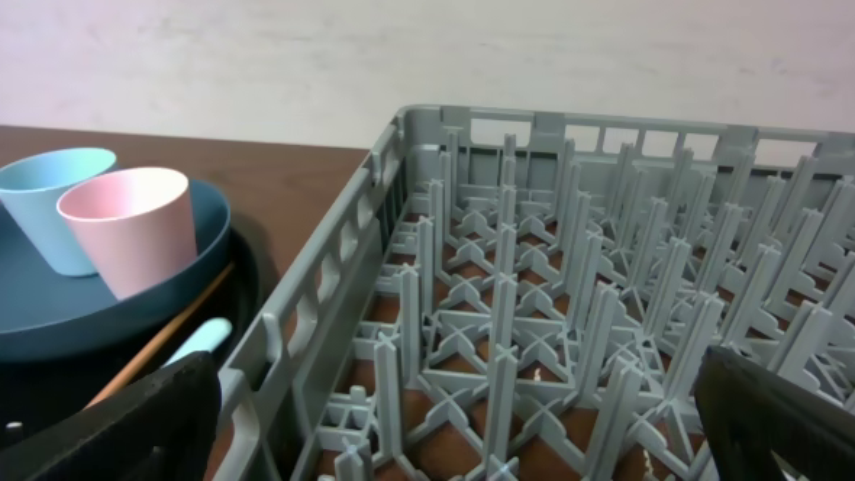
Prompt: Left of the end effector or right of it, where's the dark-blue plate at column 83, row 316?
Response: left

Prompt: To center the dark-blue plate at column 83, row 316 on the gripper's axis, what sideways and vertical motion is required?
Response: left: 21.9 cm / down: 9.3 cm

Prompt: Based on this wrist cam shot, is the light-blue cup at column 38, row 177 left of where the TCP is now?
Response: yes

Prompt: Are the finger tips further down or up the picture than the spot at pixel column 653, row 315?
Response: down

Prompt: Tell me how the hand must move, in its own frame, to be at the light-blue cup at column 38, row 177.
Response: left: 32.0 cm / down: 4.7 cm / forward: 26.0 cm

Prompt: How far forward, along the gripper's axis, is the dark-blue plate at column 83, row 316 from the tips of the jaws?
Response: around 14.9 cm

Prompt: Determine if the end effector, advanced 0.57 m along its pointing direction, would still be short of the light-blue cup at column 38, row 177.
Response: no

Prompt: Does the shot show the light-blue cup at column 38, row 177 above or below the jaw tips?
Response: above

